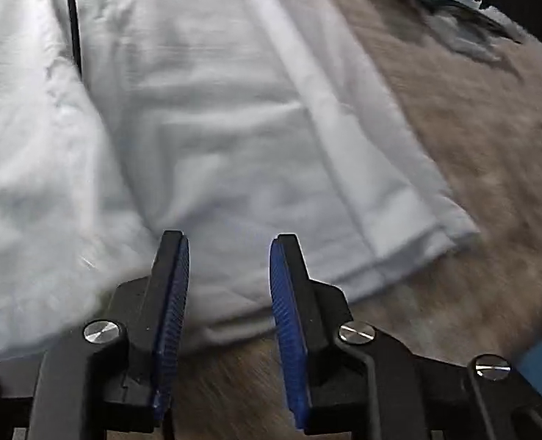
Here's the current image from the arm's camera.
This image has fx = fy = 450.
Give a pixel on a white T-shirt, and its distance along the optical axis in cm.
column 167, row 78, 23.2 centimetres
